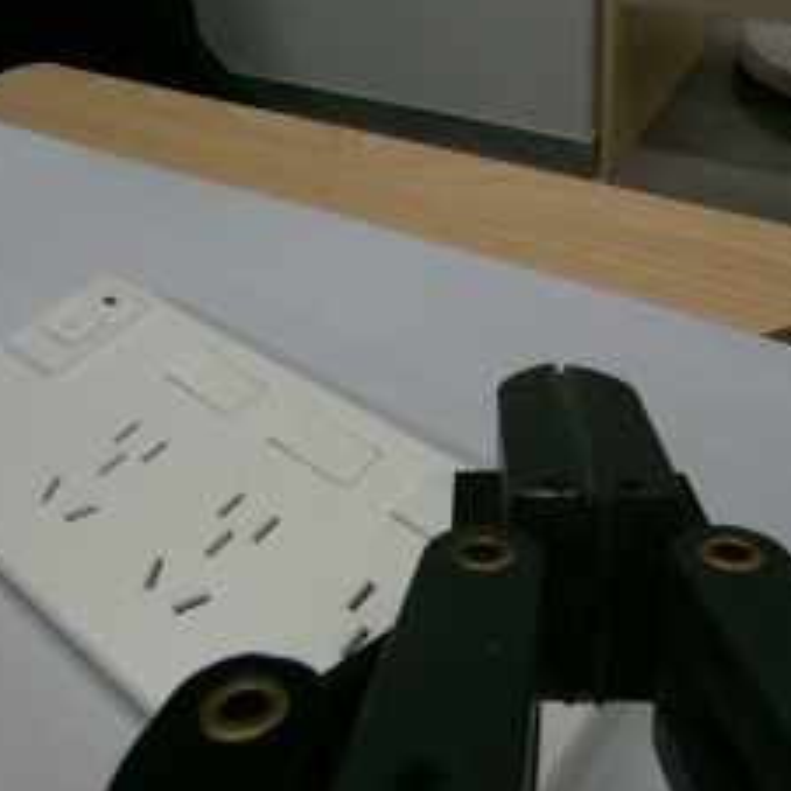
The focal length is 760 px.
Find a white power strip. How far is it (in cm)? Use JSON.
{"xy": [201, 509], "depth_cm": 18.6}
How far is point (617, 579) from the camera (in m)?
0.079
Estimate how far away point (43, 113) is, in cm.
46.6
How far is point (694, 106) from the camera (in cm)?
166.4
